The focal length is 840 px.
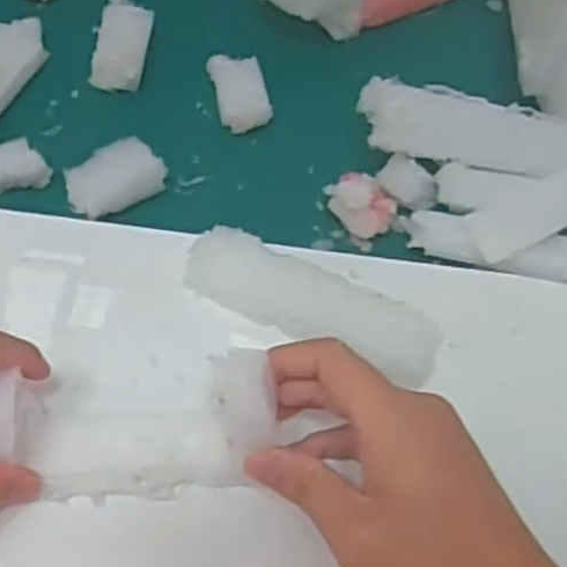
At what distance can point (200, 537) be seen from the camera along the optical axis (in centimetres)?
35.9

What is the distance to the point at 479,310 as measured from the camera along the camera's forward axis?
430mm

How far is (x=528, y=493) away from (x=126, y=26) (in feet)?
1.156

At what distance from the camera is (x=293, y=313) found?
1.369ft

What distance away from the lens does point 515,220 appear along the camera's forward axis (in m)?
0.437

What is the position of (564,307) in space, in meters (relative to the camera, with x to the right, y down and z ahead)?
(0.142, 0.012, 0.435)

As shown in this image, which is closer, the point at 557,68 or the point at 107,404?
the point at 107,404

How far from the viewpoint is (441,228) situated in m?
0.445

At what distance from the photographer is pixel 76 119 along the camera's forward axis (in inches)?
19.46

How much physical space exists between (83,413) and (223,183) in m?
0.162

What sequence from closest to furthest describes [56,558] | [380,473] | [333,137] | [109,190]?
[380,473] → [56,558] → [109,190] → [333,137]

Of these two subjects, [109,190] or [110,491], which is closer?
[110,491]

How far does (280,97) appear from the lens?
1.678 feet

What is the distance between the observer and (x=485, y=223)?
1.440 ft

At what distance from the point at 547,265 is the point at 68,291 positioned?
0.806 ft

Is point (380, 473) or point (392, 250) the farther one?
point (392, 250)

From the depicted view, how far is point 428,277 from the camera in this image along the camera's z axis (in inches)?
17.21

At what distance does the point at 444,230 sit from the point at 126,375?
180 mm

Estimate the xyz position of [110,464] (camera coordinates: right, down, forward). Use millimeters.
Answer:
(-74, 77, 363)

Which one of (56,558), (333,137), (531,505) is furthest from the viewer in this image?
(333,137)

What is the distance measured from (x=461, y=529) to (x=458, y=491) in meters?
0.014

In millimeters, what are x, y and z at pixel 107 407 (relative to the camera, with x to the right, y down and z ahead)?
(-80, 56, 383)

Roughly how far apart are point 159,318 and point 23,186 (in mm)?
116
